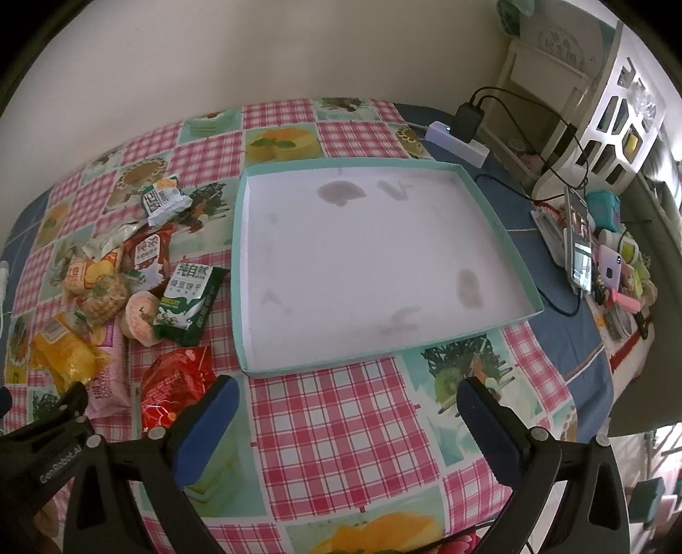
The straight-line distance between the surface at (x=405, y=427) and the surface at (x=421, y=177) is thirty-one centimetres.
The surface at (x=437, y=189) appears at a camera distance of thirty-two centimetres.
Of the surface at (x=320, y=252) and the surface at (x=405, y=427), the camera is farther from the surface at (x=320, y=252).
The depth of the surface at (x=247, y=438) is seventeen centimetres.
